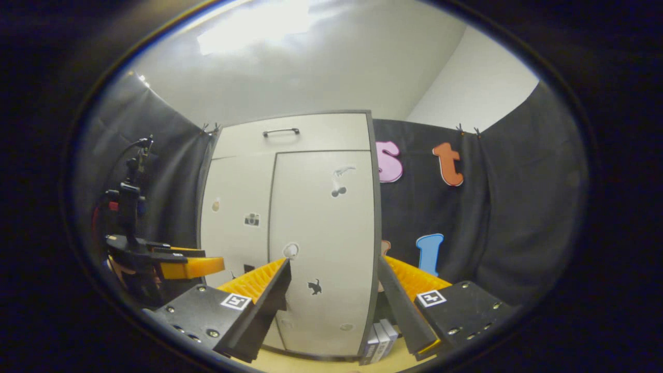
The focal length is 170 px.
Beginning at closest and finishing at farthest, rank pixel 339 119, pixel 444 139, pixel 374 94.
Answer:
pixel 339 119
pixel 444 139
pixel 374 94

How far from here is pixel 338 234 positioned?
361mm

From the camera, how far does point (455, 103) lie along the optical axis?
116.2cm

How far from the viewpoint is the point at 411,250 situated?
2.055ft

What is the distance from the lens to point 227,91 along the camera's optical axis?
138.0cm

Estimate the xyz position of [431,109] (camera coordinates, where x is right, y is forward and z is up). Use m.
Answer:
(1.267, 1.627, 1.179)

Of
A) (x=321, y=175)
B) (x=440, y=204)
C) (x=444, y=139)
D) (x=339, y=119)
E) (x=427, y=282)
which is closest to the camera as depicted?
(x=427, y=282)

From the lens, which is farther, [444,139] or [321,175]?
[444,139]

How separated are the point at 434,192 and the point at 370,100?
1.90 meters

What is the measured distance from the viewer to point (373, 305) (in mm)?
306

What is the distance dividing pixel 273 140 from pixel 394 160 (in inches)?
21.47

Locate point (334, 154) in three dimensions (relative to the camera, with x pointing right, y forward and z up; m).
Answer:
(0.005, 0.425, 0.105)

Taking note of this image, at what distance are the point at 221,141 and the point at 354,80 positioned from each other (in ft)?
5.99

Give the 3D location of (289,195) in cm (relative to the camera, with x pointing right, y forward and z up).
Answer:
(-10.4, 39.7, -1.5)

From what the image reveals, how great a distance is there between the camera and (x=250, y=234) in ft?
1.21

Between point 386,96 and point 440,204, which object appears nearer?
point 440,204

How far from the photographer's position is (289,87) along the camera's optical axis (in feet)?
5.24

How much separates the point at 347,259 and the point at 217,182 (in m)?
0.44

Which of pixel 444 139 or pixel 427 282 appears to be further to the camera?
pixel 444 139

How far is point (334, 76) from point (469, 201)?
189.9 cm

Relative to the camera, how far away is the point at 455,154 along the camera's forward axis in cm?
72.2

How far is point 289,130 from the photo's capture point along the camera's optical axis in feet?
1.50

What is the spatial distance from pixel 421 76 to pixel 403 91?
1.282 feet
